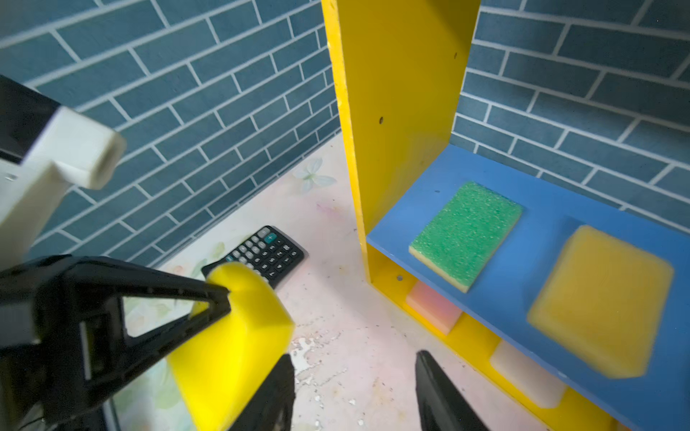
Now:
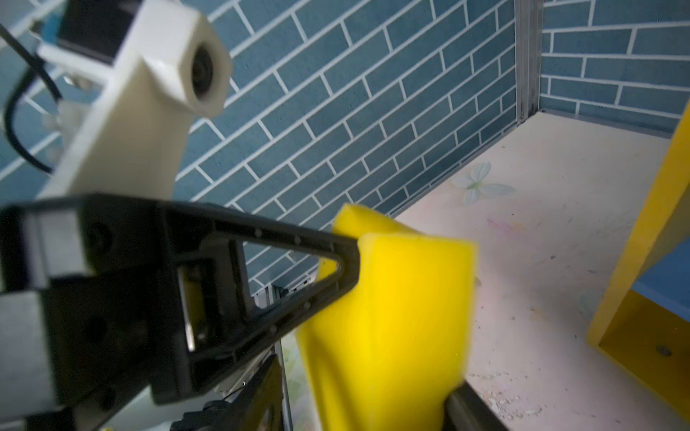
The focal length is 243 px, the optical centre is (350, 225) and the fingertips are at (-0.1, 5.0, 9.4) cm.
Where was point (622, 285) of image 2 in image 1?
[364, 241]
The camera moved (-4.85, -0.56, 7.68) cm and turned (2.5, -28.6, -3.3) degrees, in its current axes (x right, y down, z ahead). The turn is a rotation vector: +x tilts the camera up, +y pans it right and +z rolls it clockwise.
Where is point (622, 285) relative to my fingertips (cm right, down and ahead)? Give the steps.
Match in image 1: (364, 241)
Lens distortion: small
Corrected for the turn = (364, 241) rotated by (-2.5, 28.6, 3.3) degrees = (500, 261)
Parallax in x = 500 − 622 = -122 px
Pixels from centre = 500 − 350 = 150 px
Depth = (focal length × move right − pixels from centre × move ahead) ÷ parallax = (243 × (-4.85) − 150 × 7.68) ÷ (-122) = (-1178.55 − 1152) ÷ (-122) = -2330.55 ÷ (-122) = 19.1 cm
Right of the camera ≈ 21.5 cm
Down from the camera ≈ 4.4 cm
From the fingertips = (right, down, depth) − fingertips = (21.5, 4.4, 19.1) − (-0.1, 5.0, 9.4) = (21.6, -0.6, 9.7) cm
If I closed now, would that point be between the fingertips? no
